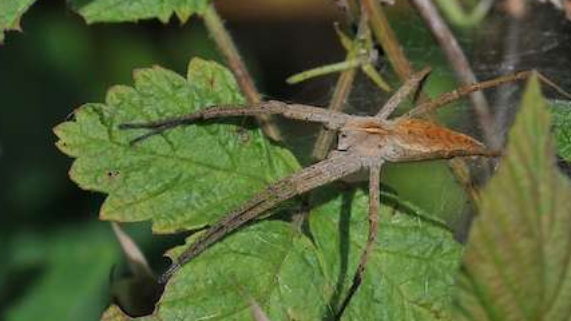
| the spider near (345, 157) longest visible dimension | 4.1 cm |
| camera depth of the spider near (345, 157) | 11.9 cm |
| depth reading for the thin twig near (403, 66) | 13.1 cm |
